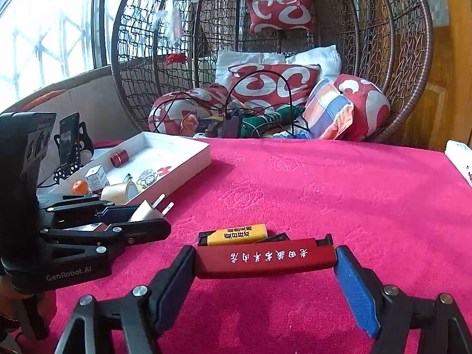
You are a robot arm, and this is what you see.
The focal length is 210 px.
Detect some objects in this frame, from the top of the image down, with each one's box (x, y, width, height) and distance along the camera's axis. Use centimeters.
red and white pillow: [228, 64, 92, 46]; 77.5 cm
red and white pillow: [334, 74, 56, 67]; 39.1 cm
plaid pillow: [273, 79, 81, 61]; 45.9 cm
red and white pillow: [148, 84, 80, 51]; 52.2 cm
white cardboard box: [51, 132, 160, 72]; 40.9 cm
white cardboard box: [85, 165, 24, 26]; 29.7 cm
yellow lighter: [198, 224, 69, 22]; 22.9 cm

